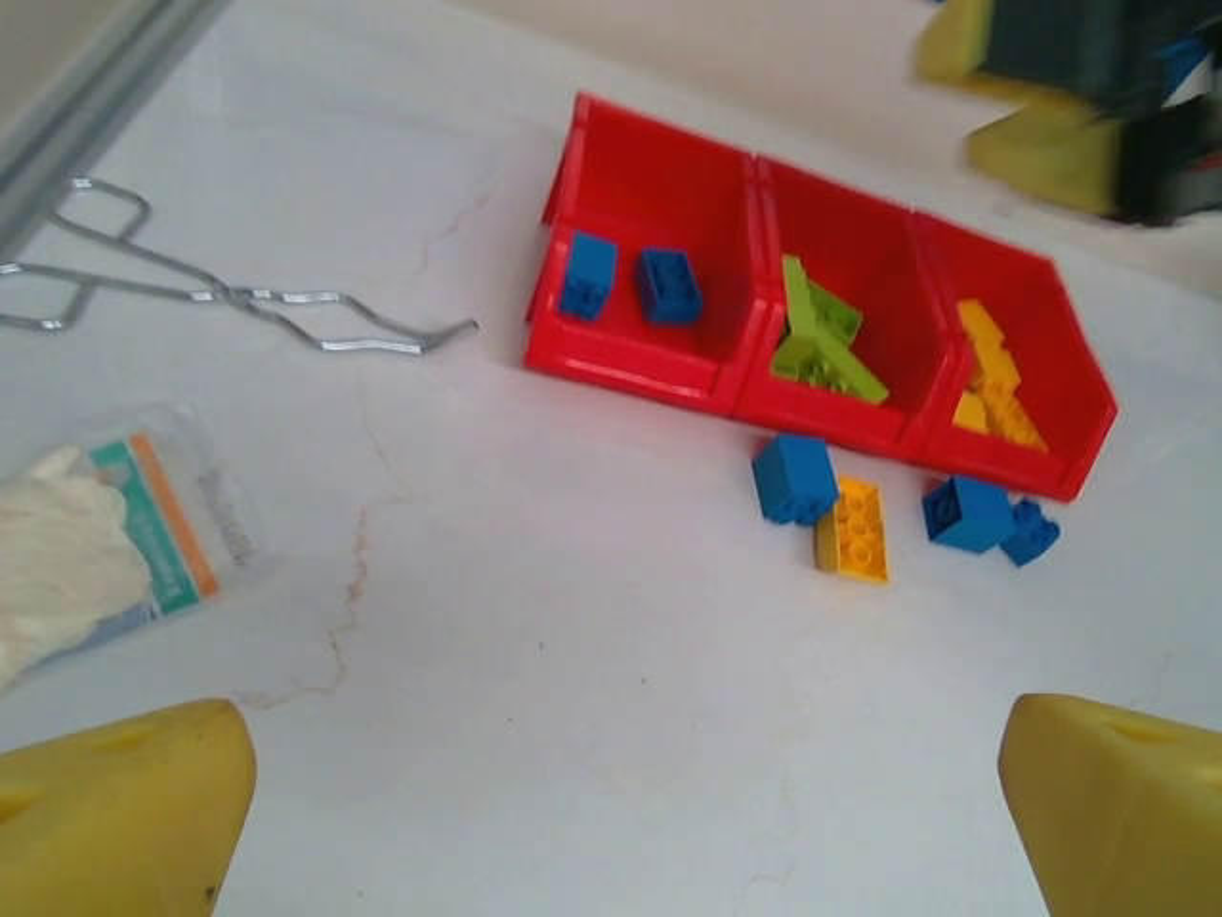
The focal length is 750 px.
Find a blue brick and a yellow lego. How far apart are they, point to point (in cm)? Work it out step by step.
Blue brick: at (795, 478), depth ≈ 41.0 cm
Yellow lego: at (850, 539), depth ≈ 41.2 cm
Offset across the image ≈ 4.6 cm
Depth offset = 41.2 - 41.0 = 0.2 cm
Distance = √(offset across the image² + depth offset²) = √(4.6² + 0.2²) = 4.6 cm
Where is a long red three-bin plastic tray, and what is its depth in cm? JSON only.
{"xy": [642, 182], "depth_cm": 49.6}
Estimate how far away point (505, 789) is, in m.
0.305
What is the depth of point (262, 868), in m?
0.265
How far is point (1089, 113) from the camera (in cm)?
21.6
